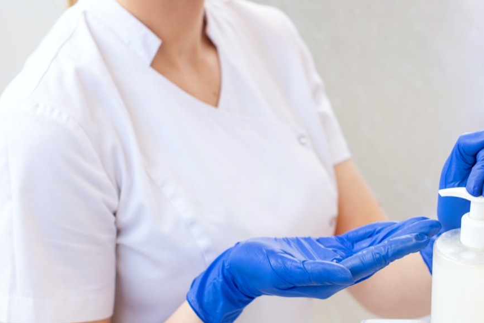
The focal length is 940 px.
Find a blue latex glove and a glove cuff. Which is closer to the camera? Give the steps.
Blue latex glove: pixel (300, 265), depth ~ 79.2 cm
Glove cuff: pixel (217, 296), depth ~ 87.2 cm
Compare the depths: 79.2 < 87.2
Closer: blue latex glove
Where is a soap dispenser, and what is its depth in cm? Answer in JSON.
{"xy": [475, 294], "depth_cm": 71.3}
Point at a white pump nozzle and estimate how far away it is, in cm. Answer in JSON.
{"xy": [475, 219], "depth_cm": 72.1}
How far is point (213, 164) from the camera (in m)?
0.970
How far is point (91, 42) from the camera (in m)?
0.934
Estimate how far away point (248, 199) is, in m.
0.984
